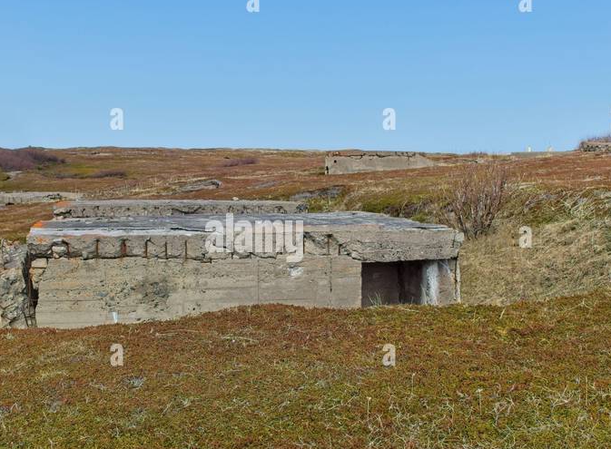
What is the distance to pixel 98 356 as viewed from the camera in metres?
7.71

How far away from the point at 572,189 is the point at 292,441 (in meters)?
17.8

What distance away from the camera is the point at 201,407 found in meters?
6.25

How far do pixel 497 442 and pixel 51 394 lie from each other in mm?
4638

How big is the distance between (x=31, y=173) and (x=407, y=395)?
63962 mm

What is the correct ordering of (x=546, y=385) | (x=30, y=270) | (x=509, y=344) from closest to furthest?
(x=546, y=385) → (x=509, y=344) → (x=30, y=270)

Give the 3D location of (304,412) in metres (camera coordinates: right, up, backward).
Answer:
(-0.01, -1.90, -6.16)

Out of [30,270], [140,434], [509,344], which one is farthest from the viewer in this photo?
[30,270]

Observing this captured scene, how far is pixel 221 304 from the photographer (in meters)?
10.1

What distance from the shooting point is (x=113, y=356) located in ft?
25.1

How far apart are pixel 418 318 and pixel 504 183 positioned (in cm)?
1182

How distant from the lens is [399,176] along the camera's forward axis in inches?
1324

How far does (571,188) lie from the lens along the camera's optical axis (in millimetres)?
21074

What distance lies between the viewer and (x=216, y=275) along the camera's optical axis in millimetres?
10159

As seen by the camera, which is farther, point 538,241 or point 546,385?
point 538,241

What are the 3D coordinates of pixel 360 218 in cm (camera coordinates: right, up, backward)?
(110, 10, -1285)

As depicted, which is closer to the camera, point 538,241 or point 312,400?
point 312,400

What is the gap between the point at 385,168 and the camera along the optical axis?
4390 cm

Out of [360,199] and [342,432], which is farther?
[360,199]

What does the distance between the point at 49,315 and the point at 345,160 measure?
1359 inches

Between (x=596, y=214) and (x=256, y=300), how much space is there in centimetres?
1167

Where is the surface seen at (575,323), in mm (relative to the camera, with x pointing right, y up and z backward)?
(3825, -1435, -9155)

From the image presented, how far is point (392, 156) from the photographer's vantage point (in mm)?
44882
